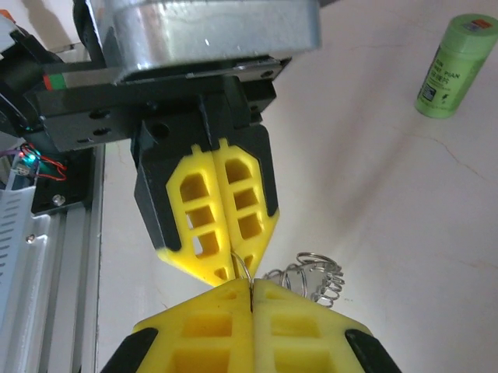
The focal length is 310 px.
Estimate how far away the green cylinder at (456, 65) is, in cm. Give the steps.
True span ≈ 4.9 cm
Opposite edges: (435, 54), (476, 75)
Apparent span = √((476 - 435)² + (75 - 54)²) = 46 px
Distance from the camera = focal length · true span / apparent span = 310 · 4.9 / 46 = 33.0 cm
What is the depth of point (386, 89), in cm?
43.0
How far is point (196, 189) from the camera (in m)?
0.120
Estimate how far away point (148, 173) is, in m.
0.106
